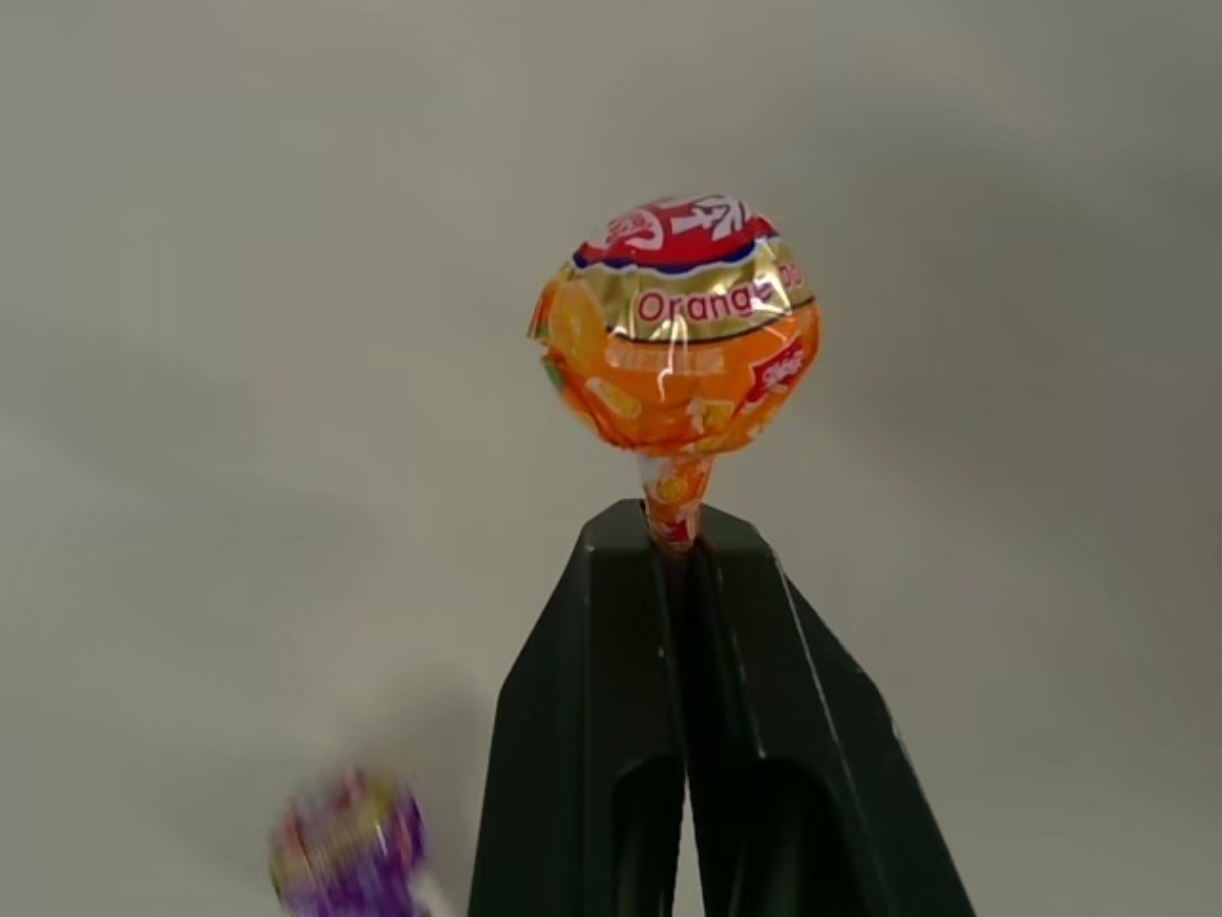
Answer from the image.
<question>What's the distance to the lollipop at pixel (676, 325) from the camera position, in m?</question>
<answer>Around 0.072 m.</answer>
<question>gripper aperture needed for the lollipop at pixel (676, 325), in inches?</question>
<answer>It's about 1.1 in across.</answer>
